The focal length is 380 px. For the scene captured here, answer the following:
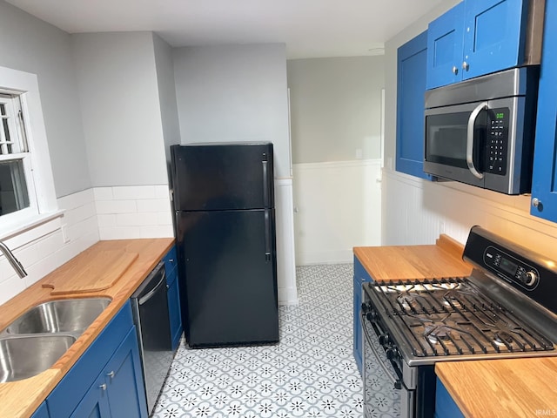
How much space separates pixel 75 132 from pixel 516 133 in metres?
2.63

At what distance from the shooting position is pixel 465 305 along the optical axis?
159 centimetres

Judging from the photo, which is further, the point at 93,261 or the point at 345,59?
the point at 345,59

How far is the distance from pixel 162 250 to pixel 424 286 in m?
1.70

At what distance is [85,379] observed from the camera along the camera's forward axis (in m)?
1.51

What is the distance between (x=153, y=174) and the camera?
2881 mm

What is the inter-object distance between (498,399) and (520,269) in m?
0.62

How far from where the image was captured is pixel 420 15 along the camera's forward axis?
2.51 m

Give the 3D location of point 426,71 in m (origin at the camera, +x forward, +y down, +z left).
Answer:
(1.95, -0.70, -0.75)

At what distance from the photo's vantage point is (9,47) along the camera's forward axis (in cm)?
202

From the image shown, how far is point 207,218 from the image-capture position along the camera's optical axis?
278 cm

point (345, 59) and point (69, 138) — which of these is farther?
point (345, 59)

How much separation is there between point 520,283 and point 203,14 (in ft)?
7.18

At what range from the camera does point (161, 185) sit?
2893 mm

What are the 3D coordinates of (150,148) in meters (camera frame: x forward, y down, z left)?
(2.84, -0.45, 0.95)

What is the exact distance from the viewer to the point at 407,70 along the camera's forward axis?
2447mm

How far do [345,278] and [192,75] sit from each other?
2600 mm

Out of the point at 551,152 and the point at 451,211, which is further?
the point at 451,211

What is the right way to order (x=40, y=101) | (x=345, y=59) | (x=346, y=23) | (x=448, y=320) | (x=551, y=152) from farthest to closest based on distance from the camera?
(x=345, y=59)
(x=346, y=23)
(x=40, y=101)
(x=448, y=320)
(x=551, y=152)

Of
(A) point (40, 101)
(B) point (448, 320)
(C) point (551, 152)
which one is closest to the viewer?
(C) point (551, 152)

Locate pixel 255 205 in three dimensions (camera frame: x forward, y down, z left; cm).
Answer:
(278, -2, 17)

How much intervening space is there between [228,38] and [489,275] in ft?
8.09

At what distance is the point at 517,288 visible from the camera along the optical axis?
1.50 m
